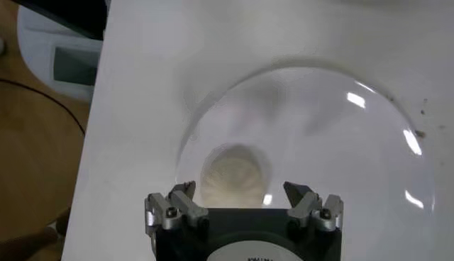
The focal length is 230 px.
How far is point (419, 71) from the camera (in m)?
0.311
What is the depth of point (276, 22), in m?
0.319
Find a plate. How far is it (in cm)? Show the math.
Pixel: (325, 134)
Endpoints: (203, 113), (434, 201)
Size in the image = sqrt((434 - 203)^2 + (201 - 113)^2) = 247 px
True size ≈ 31.8 cm
Distance from the camera = focal length * true size / size in the image = 230 * 31.8 / 247 = 29.6 cm
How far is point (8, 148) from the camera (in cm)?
107.2
